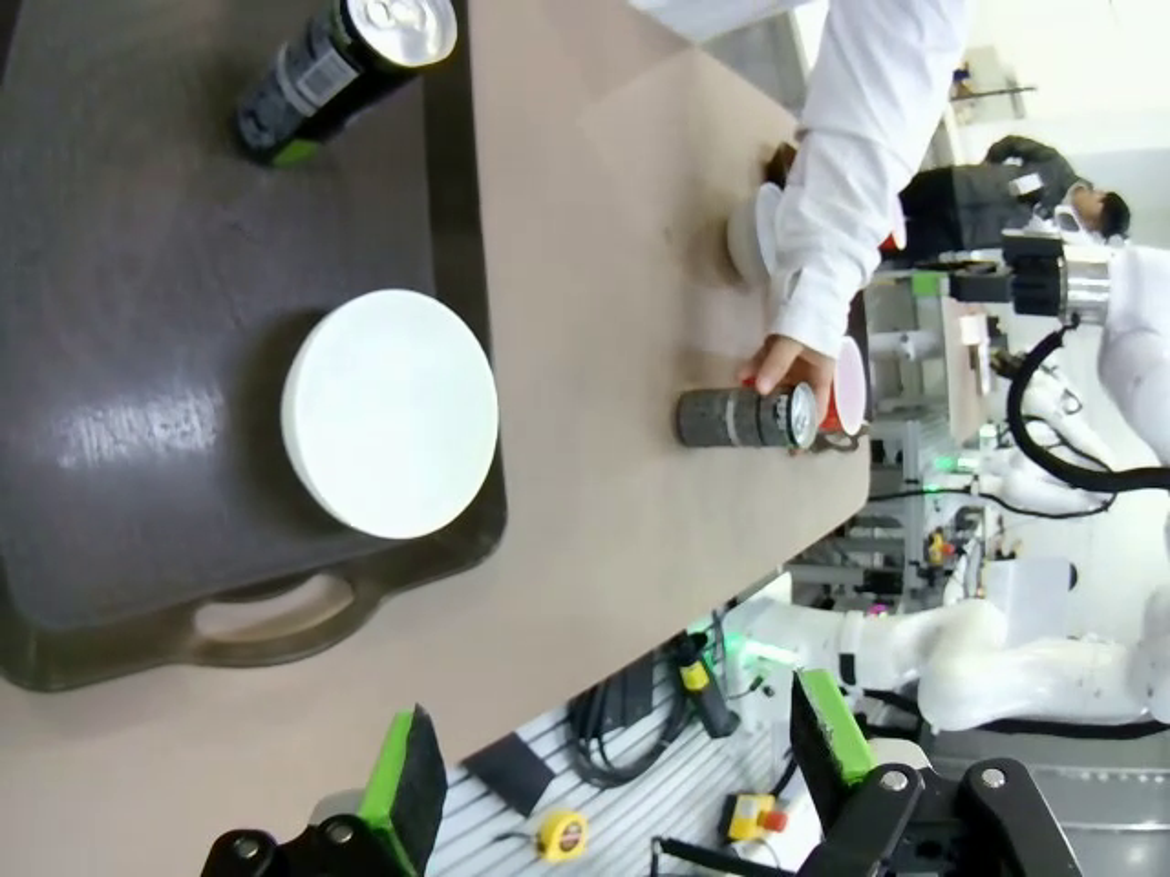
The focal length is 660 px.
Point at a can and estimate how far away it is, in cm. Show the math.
Pixel: (713, 419)
Opposite edges: (675, 416), (816, 416)
Size in the image = 816 − 675 = 141 px
Actual size ≈ 12.0 cm
Distance from the camera = focal length × actual size ÷ size in the image = 660 × 12.0 ÷ 141 = 56.2 cm
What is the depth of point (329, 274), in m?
0.315
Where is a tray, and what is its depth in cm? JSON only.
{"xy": [172, 269], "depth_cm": 25.0}
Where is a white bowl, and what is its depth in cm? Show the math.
Pixel: (388, 406)
Opposite edges: (390, 291), (390, 538)
Size in the image = 538 − 291 = 247 px
Actual size ≈ 11.0 cm
Distance from the camera = focal length × actual size ÷ size in the image = 660 × 11.0 ÷ 247 = 29.4 cm
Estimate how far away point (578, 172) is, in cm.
47.5
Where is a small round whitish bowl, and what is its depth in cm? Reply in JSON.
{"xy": [754, 220], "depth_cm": 60.6}
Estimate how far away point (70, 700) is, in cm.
20.8
